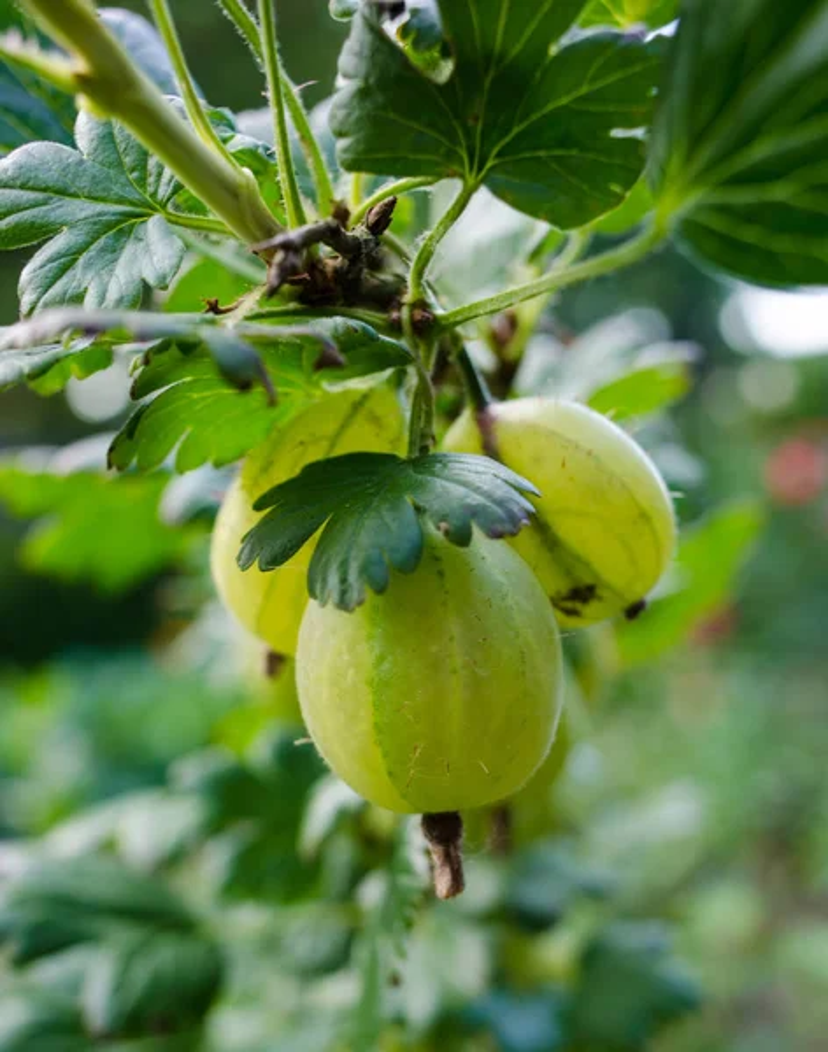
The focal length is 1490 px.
### More than 4 centimetres wide: is that true of the gooseberry @ (437, 681)?
no

### What's the real length of the shaded leaf @ (379, 516), longest dimension?
2.2 centimetres

### the depth at the serrated leaf @ (230, 411)?
12.9 centimetres

### Does the gooseberry berry cluster @ (462, 611) fit in 2 centimetres of space side to side?
no

### Give me the depth of the gooseberry @ (437, 681).
11.0 centimetres

### The gooseberry berry cluster @ (462, 611) — depth?
11.1 centimetres

